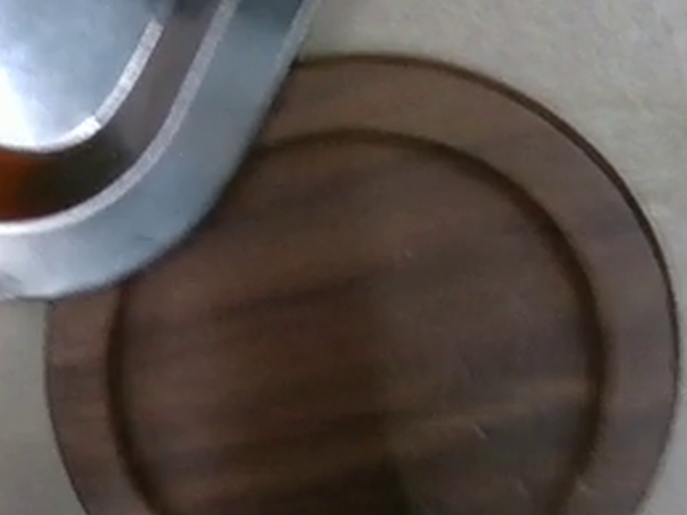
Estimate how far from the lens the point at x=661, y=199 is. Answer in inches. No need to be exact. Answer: 6 inches
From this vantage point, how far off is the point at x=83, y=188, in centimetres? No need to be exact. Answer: 14 centimetres
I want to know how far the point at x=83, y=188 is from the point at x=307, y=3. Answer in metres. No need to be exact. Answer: 0.04 metres
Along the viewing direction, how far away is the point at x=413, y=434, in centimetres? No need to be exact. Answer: 15 centimetres
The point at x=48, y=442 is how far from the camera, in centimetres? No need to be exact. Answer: 16 centimetres
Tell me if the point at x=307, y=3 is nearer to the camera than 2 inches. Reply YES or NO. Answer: NO
